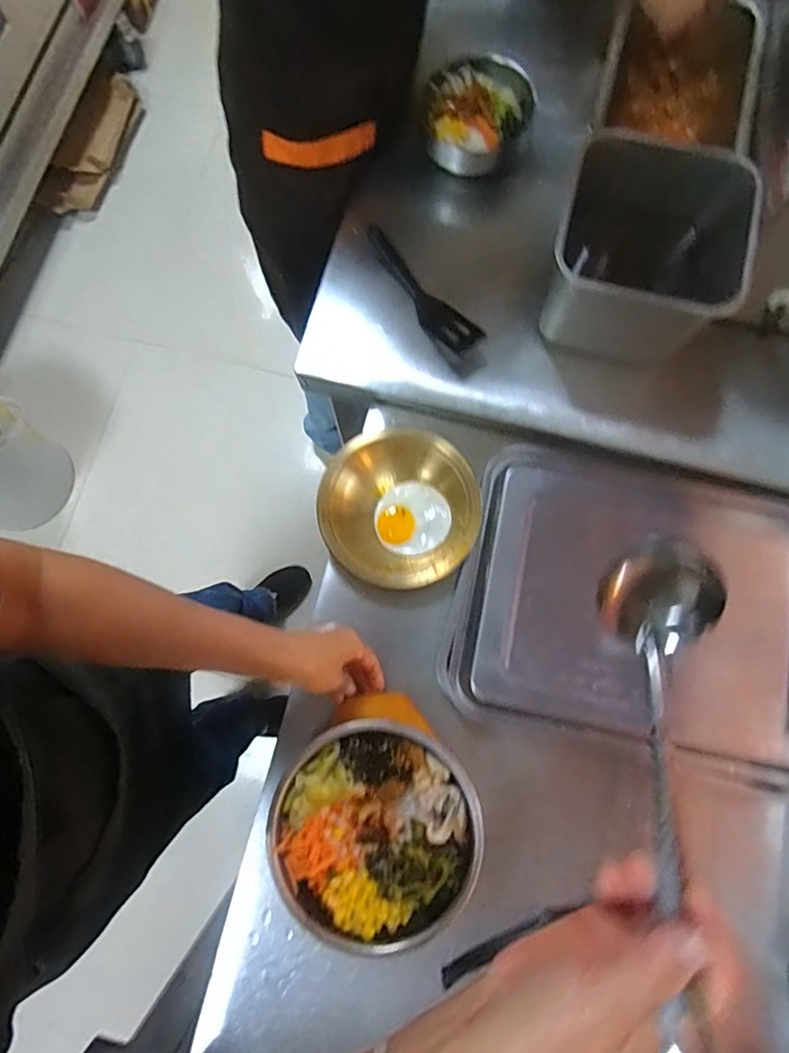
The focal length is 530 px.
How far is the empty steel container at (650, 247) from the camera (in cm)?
56.4
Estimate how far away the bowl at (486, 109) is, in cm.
63.4
